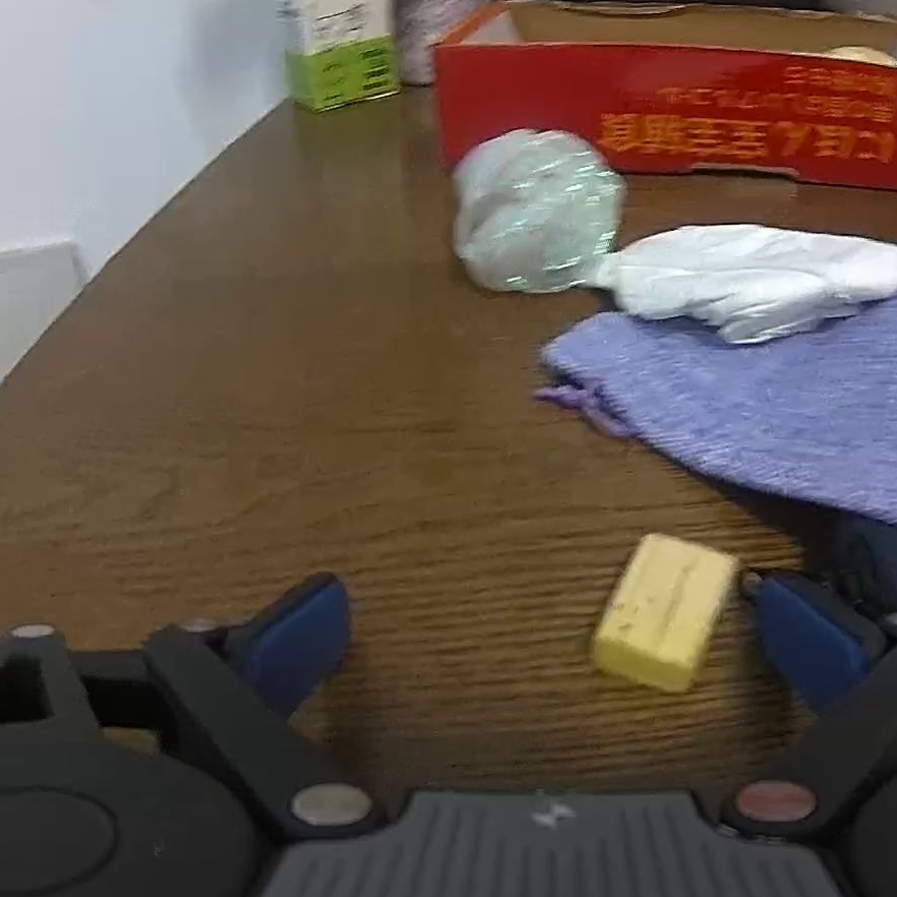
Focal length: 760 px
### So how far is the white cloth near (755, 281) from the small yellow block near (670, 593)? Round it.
0.11 m

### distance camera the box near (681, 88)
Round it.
0.35 m

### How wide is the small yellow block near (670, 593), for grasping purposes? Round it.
0.02 m

